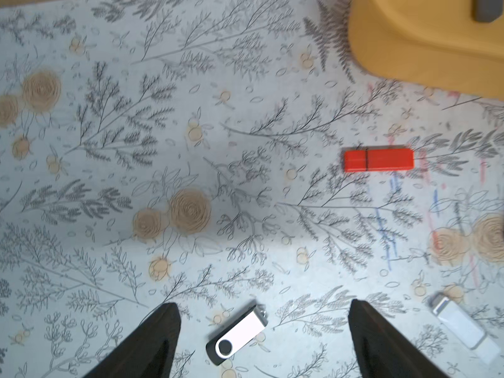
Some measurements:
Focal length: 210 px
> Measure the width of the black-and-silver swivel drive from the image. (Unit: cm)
To fit around the black-and-silver swivel drive, the fingers should spread 2.0 cm.
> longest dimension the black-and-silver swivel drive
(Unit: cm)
End to end, the black-and-silver swivel drive spans about 5.7 cm.
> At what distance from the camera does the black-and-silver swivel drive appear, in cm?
The depth at the black-and-silver swivel drive is 17.8 cm.
